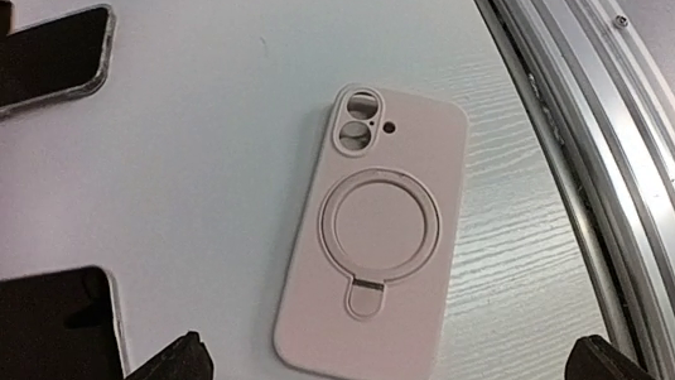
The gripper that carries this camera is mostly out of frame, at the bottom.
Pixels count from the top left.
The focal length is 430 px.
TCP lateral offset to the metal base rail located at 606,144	12.9cm right
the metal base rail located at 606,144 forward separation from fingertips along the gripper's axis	15.4cm
